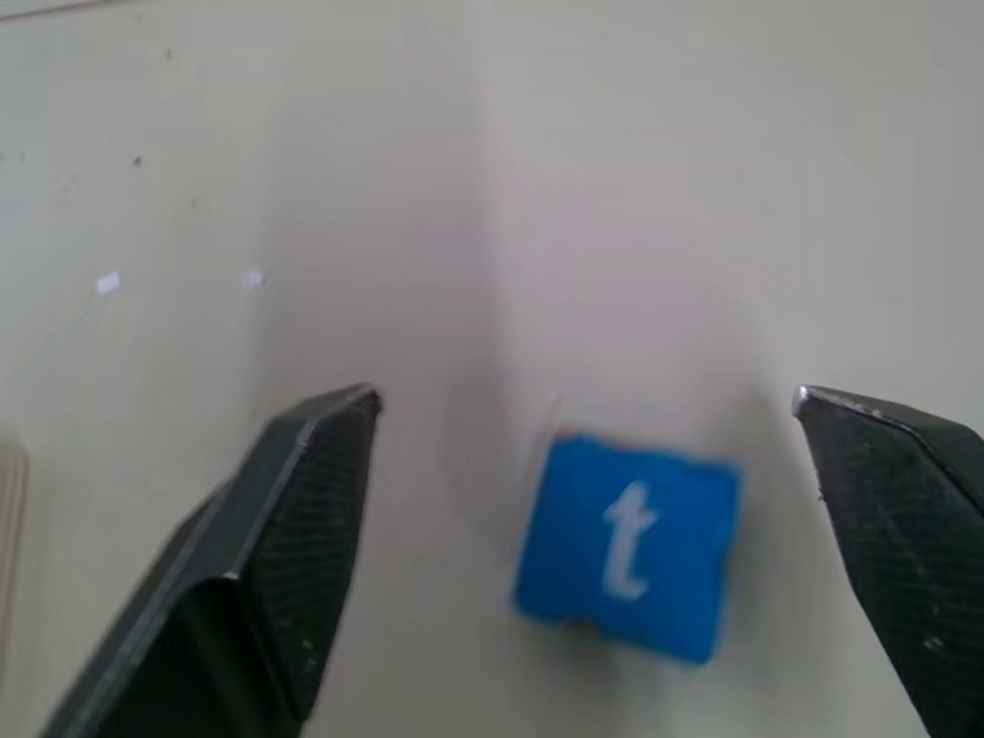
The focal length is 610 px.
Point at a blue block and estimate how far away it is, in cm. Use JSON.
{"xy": [631, 534], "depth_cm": 9.3}
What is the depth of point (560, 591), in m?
0.091
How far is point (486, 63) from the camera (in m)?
0.155
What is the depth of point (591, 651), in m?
0.097
